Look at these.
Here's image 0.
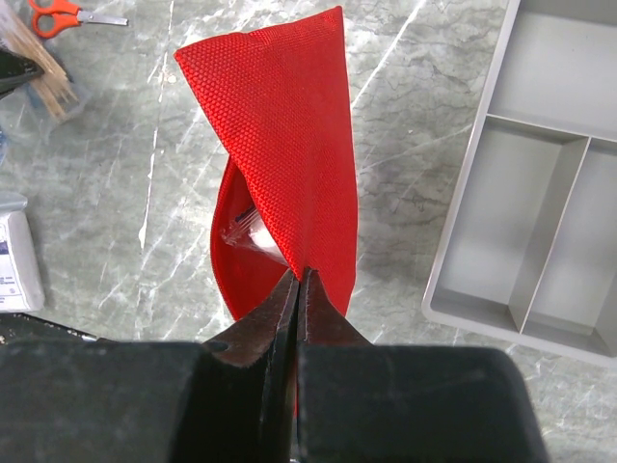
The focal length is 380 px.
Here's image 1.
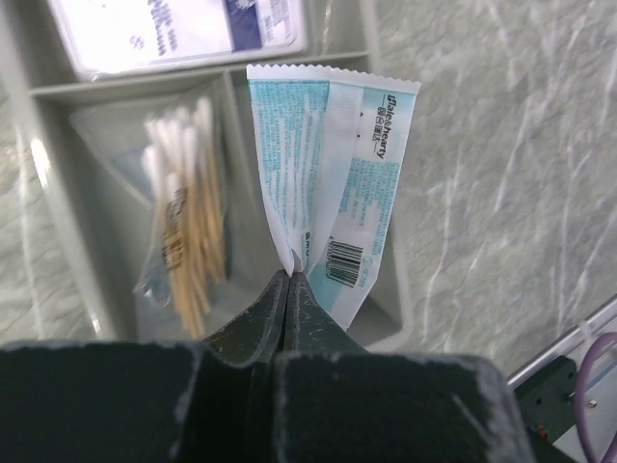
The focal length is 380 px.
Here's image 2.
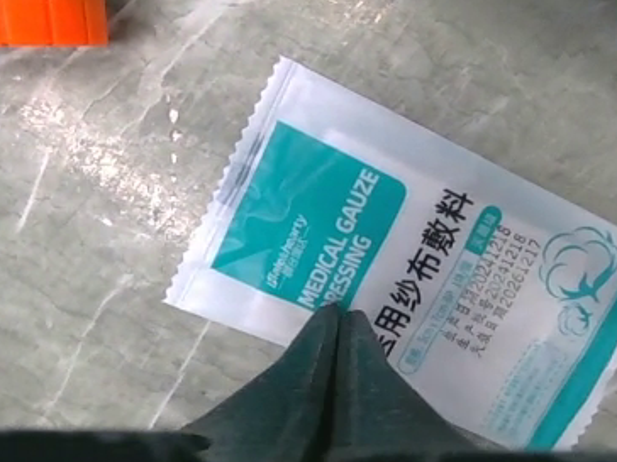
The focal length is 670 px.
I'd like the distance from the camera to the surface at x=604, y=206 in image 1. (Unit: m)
Roughly 0.315 m

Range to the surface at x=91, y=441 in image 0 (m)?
Roughly 0.029 m

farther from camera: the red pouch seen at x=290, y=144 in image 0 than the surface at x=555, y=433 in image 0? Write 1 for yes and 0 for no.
0

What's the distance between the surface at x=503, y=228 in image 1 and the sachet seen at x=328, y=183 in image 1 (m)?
Roughly 0.187 m

